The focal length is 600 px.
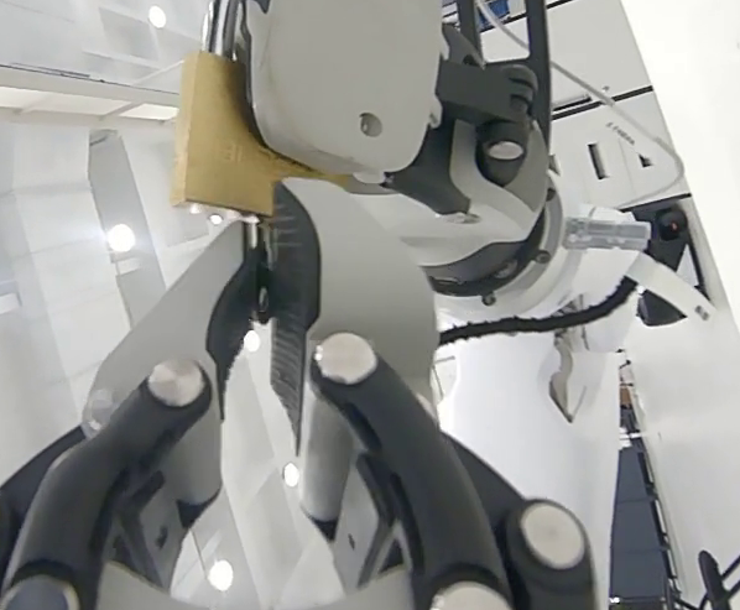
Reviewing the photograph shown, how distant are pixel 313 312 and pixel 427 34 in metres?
0.076

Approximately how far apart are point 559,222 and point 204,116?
0.166m

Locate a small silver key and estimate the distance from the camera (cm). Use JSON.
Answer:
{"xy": [251, 241], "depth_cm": 12.0}

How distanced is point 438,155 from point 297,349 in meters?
0.073

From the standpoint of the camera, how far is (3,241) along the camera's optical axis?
375.2 centimetres

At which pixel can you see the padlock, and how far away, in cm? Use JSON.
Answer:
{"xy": [219, 150], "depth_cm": 11.9}

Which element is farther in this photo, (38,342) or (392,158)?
(38,342)

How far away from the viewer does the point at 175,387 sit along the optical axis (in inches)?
3.23

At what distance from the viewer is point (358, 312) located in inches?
4.00

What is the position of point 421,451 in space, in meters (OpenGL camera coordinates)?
(0.007, -0.018, -0.081)

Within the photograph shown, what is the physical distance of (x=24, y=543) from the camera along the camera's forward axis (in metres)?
0.063

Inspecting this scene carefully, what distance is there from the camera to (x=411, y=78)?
13.3 cm

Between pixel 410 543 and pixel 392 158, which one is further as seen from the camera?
pixel 392 158

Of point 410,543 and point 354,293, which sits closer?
point 410,543

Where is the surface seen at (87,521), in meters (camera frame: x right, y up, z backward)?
(-0.032, -0.025, -0.066)

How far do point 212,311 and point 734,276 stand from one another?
568 mm

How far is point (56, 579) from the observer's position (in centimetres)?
6.0

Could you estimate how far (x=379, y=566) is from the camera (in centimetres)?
8.2

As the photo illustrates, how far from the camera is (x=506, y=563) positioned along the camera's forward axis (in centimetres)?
7.7
